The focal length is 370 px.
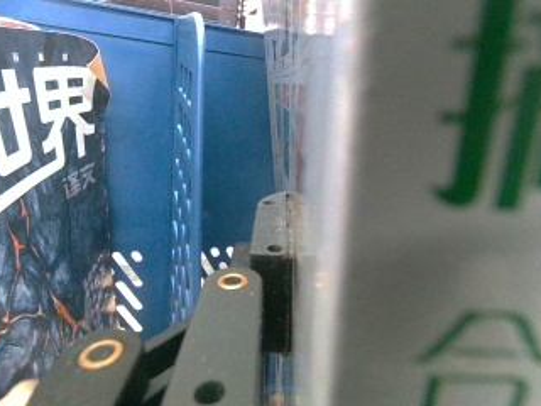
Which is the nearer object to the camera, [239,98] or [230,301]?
[230,301]

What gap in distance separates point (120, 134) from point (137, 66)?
3.7 centimetres

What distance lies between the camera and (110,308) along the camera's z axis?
223mm

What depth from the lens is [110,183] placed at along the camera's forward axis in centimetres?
20.8

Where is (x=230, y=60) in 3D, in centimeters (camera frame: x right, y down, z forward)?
(-2.2, -7.9, 20.3)

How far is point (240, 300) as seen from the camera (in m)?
0.07

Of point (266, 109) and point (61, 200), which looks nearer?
point (61, 200)

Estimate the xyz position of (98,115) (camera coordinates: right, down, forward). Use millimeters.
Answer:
(-83, -42, 180)

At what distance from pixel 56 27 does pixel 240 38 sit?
0.290ft

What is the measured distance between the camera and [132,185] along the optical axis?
213mm

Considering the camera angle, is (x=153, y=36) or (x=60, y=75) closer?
(x=60, y=75)

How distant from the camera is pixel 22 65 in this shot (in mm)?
128

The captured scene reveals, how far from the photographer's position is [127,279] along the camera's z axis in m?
0.24

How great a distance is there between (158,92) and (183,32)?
0.147ft

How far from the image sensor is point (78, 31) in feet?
0.58

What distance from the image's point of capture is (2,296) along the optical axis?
4.41 inches

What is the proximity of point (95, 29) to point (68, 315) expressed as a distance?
0.436ft
